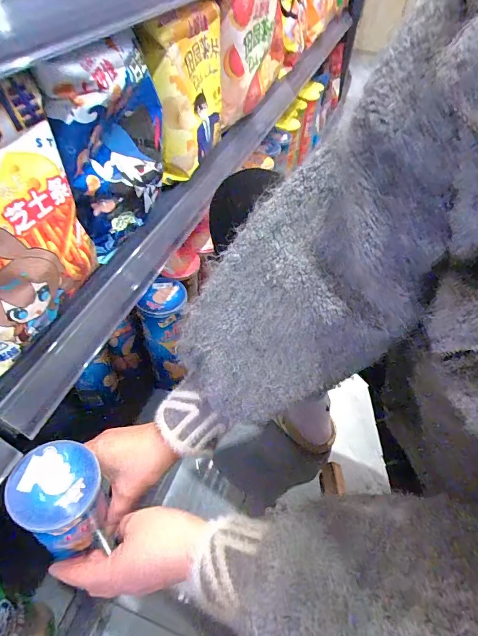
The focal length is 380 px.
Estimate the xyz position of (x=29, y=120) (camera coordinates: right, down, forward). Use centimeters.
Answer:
(-15.3, -14.5, 28.0)

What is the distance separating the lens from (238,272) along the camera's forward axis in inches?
11.73

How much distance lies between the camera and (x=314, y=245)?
284 mm

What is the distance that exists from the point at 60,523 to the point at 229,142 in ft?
1.881

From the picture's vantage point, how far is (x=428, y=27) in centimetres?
19.9

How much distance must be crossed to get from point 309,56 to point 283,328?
3.187ft

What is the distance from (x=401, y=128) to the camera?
0.199 metres

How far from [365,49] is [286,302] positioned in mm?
2286

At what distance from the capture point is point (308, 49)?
38.34 inches

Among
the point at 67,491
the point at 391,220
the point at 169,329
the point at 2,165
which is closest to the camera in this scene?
the point at 391,220

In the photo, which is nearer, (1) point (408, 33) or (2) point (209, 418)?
(1) point (408, 33)

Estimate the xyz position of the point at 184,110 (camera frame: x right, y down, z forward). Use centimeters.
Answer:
(-6.7, -25.4, 46.8)

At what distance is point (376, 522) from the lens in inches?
8.65

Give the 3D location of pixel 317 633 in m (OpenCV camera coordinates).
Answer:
(0.035, 0.143, 0.173)

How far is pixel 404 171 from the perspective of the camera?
21.4 centimetres

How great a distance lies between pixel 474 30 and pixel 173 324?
451mm

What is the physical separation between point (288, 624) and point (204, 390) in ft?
0.568

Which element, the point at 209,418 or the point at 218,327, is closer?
the point at 218,327

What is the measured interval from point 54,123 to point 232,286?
0.655 ft

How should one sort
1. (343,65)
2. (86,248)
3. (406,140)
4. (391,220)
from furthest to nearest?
(343,65), (86,248), (391,220), (406,140)

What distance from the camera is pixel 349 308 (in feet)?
0.886

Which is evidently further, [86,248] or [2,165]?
[86,248]

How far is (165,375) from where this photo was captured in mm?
625
